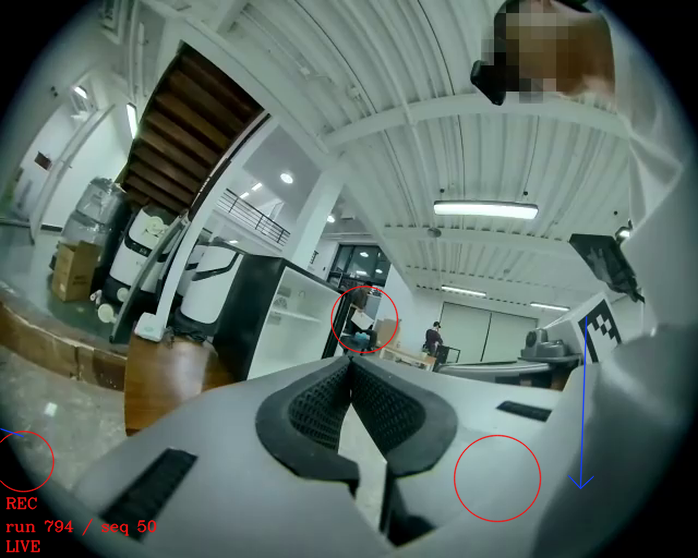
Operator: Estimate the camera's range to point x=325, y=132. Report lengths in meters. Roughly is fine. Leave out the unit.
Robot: 3.0
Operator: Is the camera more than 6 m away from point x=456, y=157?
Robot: no
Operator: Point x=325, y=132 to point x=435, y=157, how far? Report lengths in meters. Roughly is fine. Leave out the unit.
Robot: 2.5
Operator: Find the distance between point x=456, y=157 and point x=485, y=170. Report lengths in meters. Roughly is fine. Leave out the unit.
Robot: 0.7
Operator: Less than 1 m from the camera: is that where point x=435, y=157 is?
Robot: no
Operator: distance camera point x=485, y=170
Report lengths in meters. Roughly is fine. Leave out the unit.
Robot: 2.6
